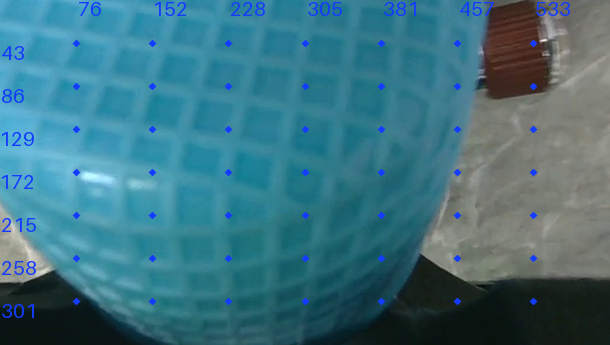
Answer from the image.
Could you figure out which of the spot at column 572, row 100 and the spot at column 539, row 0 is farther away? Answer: The spot at column 572, row 100.
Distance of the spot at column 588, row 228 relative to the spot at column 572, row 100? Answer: 72 mm.
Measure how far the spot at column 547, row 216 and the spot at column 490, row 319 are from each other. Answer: 255 mm.
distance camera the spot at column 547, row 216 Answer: 264 mm.
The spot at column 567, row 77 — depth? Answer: 231 mm.
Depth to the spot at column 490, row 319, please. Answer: 35 mm.
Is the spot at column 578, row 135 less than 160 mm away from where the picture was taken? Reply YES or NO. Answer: NO.
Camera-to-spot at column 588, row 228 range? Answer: 266 mm.
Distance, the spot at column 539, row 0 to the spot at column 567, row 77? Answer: 51 mm.
